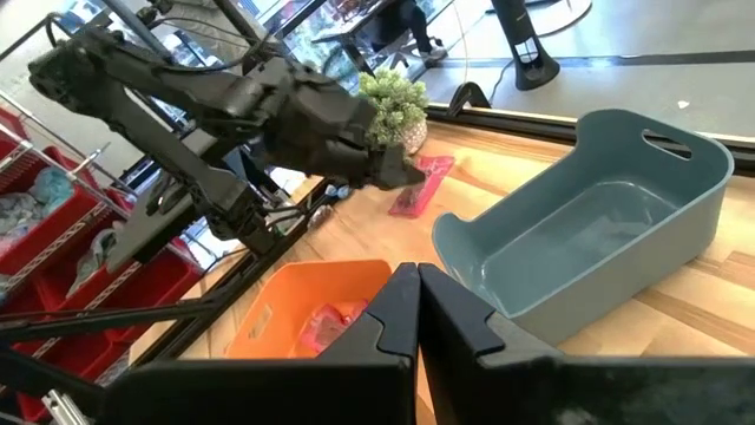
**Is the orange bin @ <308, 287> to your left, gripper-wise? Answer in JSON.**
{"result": true}

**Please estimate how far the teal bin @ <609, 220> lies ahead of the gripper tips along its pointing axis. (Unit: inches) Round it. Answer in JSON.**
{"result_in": 9}

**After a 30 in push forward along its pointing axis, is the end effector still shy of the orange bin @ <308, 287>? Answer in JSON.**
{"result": false}

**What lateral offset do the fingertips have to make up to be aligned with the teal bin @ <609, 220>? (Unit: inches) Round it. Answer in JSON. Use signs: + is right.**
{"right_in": 8}

